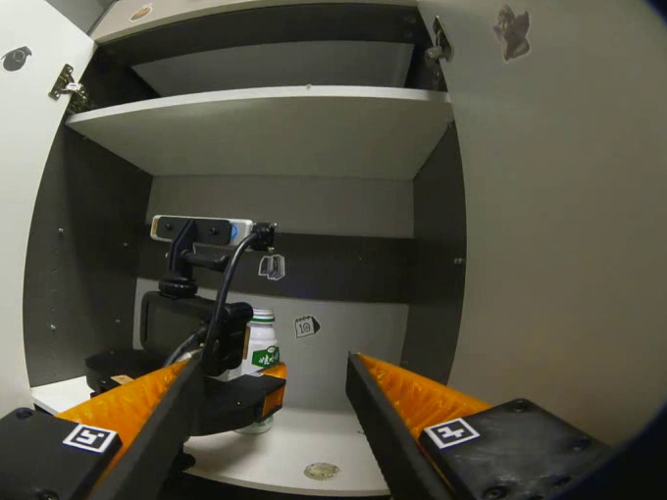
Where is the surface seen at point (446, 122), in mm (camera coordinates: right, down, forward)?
(131, -151, 301)

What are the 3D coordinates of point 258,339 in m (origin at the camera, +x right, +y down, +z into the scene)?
(-0.084, 0.122, 0.348)

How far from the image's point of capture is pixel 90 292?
366 millimetres

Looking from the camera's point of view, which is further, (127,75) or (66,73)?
(127,75)

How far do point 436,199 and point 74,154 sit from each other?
0.487 metres

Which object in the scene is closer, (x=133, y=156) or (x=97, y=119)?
(x=97, y=119)

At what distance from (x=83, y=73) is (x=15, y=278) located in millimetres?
331

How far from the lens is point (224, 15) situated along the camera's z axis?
0.265m

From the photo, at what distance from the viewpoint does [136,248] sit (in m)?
0.480

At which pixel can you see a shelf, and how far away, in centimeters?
(266, 128), 33.3 centimeters

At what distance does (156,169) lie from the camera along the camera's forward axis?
1.537 ft

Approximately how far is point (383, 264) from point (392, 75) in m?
0.348

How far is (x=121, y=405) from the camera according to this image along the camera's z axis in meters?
0.083

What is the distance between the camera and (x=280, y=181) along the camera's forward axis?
49.1cm

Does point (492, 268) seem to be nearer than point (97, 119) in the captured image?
Yes

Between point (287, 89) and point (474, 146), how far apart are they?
185 millimetres

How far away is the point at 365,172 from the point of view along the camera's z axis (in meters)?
0.467

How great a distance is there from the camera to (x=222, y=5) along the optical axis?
0.252 m
